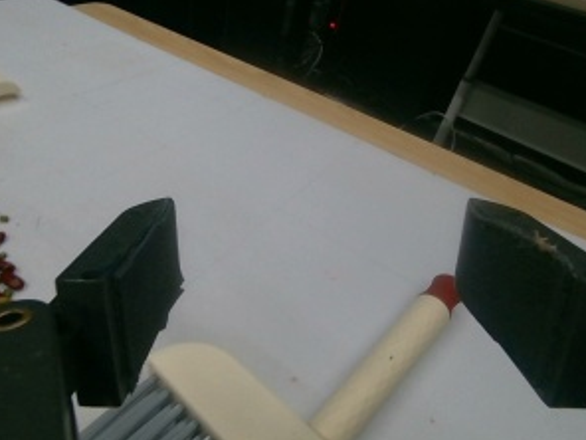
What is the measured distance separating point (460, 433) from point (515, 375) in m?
0.06

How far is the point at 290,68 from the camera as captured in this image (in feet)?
6.18

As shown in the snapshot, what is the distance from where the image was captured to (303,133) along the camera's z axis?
0.43 meters

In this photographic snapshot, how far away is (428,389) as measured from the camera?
0.784 feet

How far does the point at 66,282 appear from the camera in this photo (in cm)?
6.6

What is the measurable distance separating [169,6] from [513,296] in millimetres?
1535

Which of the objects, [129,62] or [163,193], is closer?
[163,193]

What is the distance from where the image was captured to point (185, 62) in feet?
1.66

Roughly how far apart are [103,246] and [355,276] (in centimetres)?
23.2

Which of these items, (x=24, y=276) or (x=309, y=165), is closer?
(x=24, y=276)

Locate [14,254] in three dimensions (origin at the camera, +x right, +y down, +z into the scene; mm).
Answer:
(-167, 21, 254)

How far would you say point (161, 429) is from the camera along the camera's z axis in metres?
0.20

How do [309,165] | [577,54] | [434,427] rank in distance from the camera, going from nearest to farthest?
1. [434,427]
2. [309,165]
3. [577,54]

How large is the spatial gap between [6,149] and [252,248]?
21.0 centimetres

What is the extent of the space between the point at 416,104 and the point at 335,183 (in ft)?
5.04

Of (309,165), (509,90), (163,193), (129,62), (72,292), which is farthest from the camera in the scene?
(509,90)

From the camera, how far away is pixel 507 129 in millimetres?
1567

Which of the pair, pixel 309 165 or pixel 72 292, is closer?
pixel 72 292

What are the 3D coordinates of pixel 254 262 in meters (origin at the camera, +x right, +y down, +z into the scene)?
(-0.026, 0.028, 0.286)

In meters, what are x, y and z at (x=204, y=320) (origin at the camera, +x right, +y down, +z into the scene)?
(-0.050, 0.057, 0.245)

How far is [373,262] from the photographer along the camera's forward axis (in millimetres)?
307

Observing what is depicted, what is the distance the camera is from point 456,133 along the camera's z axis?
5.515 feet

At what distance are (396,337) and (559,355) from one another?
19.2 cm
